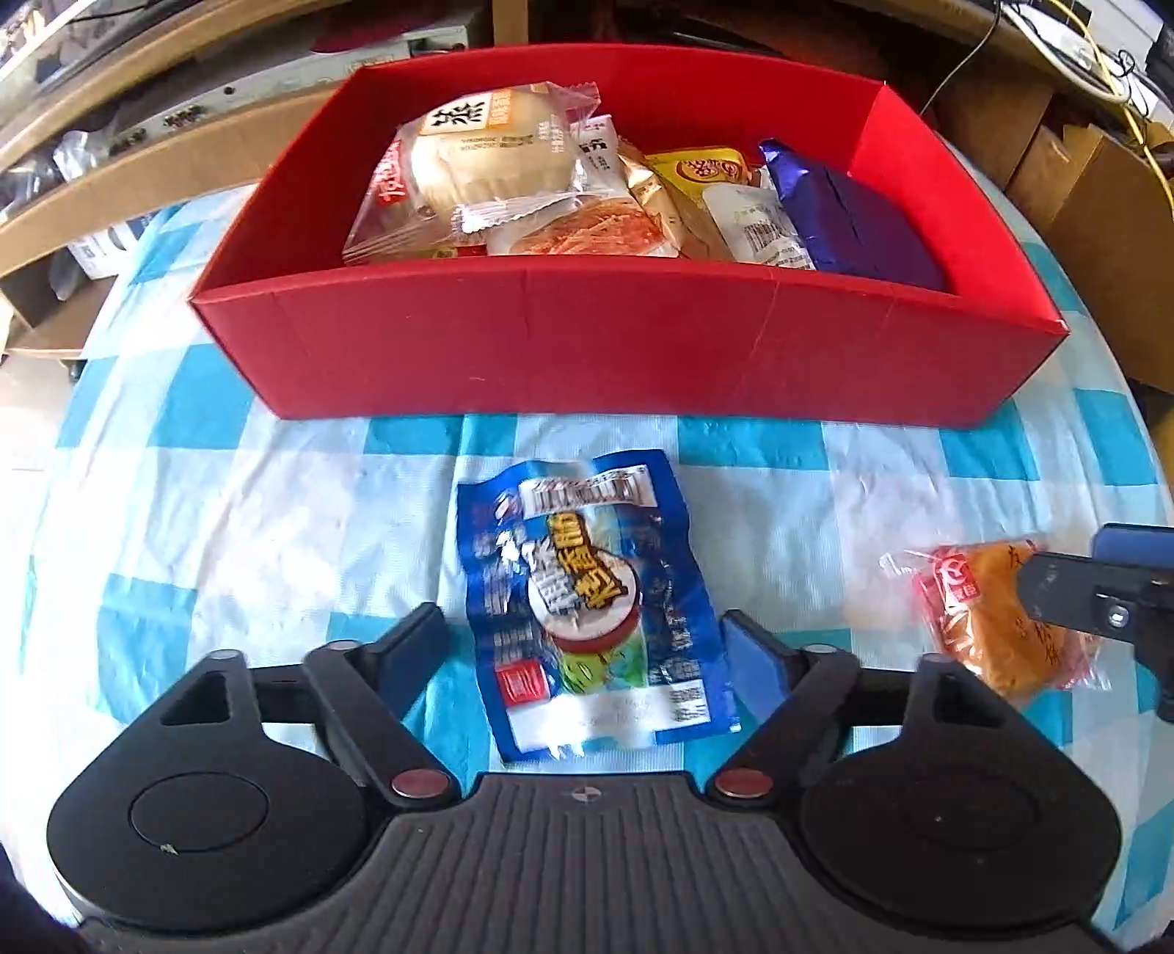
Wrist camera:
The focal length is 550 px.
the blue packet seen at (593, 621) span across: 0.066 meters
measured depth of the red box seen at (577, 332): 0.147 meters
